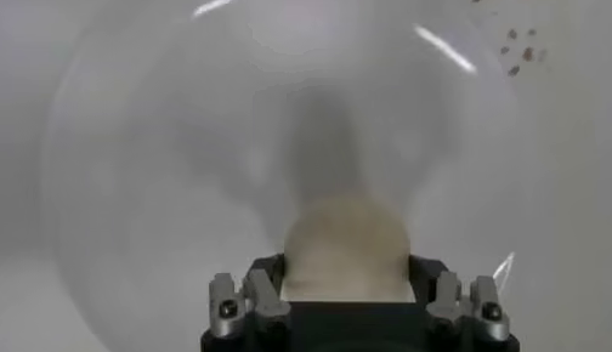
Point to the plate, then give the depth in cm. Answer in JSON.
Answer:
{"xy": [152, 189], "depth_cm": 26.0}

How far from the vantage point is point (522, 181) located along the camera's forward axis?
0.288 m

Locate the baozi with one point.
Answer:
(345,243)

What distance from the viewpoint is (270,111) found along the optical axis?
27.2 cm

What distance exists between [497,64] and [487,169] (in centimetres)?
7.6

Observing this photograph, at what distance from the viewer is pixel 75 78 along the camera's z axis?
0.815 ft

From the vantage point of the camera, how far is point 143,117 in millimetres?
261

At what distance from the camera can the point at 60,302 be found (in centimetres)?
25.4

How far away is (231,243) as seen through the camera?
0.869ft

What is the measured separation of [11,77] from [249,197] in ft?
0.543

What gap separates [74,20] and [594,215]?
39.3 cm

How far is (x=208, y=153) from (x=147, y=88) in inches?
2.21

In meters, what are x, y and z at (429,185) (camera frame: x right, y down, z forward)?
(0.087, 0.006, 0.280)

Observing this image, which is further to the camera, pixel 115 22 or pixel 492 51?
pixel 492 51

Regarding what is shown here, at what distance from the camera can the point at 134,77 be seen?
25.9cm

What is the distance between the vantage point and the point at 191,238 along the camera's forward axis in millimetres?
262

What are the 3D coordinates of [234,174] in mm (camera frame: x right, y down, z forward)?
(-46, -1, 267)

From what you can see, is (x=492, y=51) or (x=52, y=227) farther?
(x=492, y=51)
